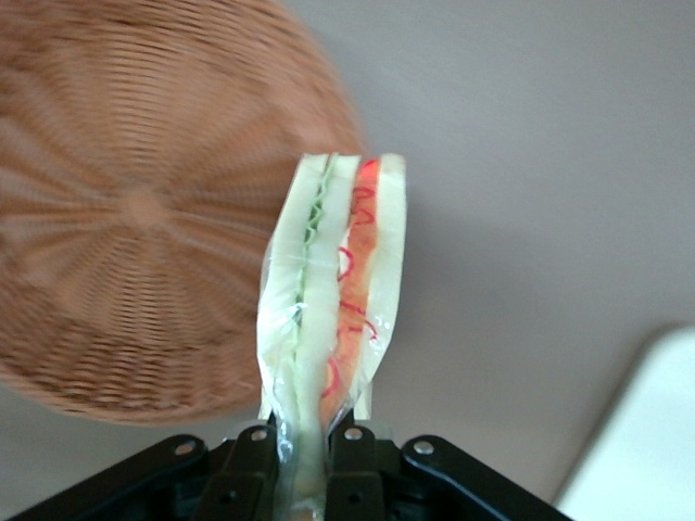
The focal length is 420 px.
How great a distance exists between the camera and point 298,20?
261mm

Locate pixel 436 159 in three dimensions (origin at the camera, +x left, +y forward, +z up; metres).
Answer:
(-0.058, 0.285, 0.073)

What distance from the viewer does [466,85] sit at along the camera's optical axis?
0.272 meters

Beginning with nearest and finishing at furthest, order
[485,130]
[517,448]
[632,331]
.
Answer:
1. [485,130]
2. [632,331]
3. [517,448]

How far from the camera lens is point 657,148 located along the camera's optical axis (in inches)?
11.08

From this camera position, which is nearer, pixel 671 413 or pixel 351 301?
pixel 351 301

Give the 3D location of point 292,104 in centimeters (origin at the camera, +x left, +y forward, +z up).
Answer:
(3.4, 25.0, 9.6)

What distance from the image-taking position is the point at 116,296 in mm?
301

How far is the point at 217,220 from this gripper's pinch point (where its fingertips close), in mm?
168

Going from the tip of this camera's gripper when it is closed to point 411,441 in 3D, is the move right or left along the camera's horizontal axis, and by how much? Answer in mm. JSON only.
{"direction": "right", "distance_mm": 28}

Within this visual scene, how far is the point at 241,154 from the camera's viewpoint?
275 mm

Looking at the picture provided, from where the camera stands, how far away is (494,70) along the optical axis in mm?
269

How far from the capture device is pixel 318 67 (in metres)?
0.222

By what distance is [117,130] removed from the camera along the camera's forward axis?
272 millimetres

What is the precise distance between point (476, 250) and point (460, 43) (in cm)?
13.6

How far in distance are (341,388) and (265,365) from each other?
0.079 feet

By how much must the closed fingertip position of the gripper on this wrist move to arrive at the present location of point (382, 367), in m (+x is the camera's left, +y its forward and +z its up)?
(-0.038, 0.168, -0.027)

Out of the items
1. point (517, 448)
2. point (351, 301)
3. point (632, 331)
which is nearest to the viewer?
point (351, 301)

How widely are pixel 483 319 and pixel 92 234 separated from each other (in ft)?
0.943

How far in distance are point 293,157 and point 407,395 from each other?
204 mm

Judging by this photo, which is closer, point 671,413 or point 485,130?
point 485,130

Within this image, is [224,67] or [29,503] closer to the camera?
[224,67]

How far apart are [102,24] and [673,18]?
34.8 centimetres

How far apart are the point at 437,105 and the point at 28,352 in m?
0.322

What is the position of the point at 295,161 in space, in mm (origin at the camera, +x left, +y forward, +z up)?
(36, 274, 68)

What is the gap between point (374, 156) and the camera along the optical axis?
28.5cm

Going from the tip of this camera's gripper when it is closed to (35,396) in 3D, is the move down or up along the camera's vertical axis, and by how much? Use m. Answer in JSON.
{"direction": "down", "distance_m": 0.035}
